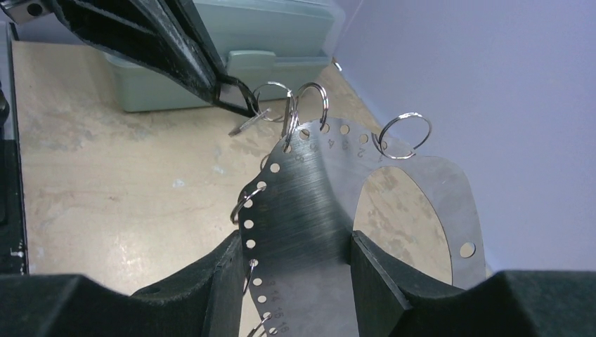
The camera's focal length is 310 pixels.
1. Could you check which is nearer to the camera, the spot at <284, 135> or the spot at <192, 287>?
The spot at <192, 287>
2. What's the depth of the spot at <547, 80> in this frame?
~21.0 inches
3. I need the actual distance from the spot at <284, 135> to the spot at <212, 272>, not the on-screen one.
~2.8 inches
4. Determine whether the spot at <542, 212> is positioned at a distance of less than 10 inches from the camera.
No
